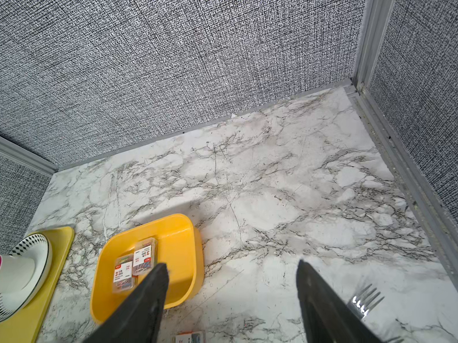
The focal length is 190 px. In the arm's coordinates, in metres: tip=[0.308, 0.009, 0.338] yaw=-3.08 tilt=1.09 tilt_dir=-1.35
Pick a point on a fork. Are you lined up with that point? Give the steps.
Fork: pixel (359, 305)
Spot straight below the gripper: (286, 299)
Gap right in the image ≈ 0.117 m
Gap up in the image ≈ -0.008 m
Image right, in the arm's axes = (cos(yaw), sin(yaw)) = (cos(-3.08), sin(-3.08)) = (-0.998, -0.062)
Image up, in the arm's axes = (-sin(yaw), cos(yaw)) = (0.062, -0.998)
Move = gap right · image right + gap up · image up = 0.117 · (-0.998, -0.062) + (-0.008) · (0.062, -0.998) = (-0.117, 0.001) m
New position = tip + move = (0.308, 0.009) + (-0.117, 0.001) = (0.191, 0.010) m
Length of the move = √((-0.117)² + 0.001²) = 0.117 m
Lined up (within 0.02 m)? 0.117 ≥ 0.02, so no
